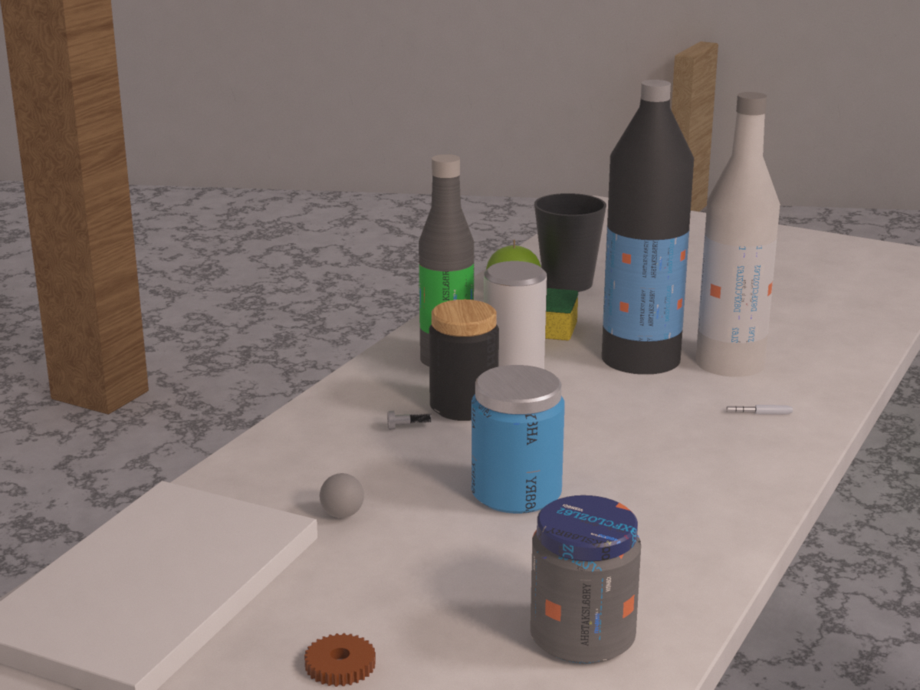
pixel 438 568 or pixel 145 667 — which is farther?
pixel 438 568

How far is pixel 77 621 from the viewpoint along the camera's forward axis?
1.108m

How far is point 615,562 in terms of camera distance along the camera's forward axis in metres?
1.057

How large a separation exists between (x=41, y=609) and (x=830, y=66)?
12.497 ft

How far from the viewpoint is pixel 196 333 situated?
3704mm

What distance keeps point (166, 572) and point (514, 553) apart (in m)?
0.293

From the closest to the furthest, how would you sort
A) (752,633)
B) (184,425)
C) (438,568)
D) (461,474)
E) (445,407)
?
1. (438,568)
2. (461,474)
3. (445,407)
4. (752,633)
5. (184,425)

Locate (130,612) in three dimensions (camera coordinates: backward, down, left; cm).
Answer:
(-111.8, 20.8, 25.6)

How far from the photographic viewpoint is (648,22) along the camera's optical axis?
14.669 feet

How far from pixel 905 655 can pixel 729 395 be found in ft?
3.722

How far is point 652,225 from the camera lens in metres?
1.499

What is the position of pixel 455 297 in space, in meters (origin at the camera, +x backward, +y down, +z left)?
(-1.547, -0.052, 0.005)

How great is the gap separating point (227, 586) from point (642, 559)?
350mm

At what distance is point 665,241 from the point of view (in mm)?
1508

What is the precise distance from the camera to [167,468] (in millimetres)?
3042

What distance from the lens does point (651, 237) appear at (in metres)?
1.504

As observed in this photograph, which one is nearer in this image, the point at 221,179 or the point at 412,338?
the point at 412,338
